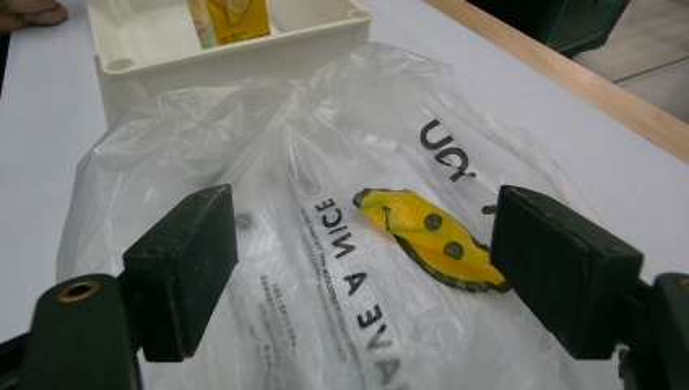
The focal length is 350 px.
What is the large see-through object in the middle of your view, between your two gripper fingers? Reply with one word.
Bag
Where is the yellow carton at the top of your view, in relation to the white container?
Inside the white container
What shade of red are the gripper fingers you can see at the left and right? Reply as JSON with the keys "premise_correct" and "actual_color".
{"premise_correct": false, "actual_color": "black"}
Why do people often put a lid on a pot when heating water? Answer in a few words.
So it boils faster
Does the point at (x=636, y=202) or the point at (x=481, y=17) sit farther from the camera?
The point at (x=481, y=17)
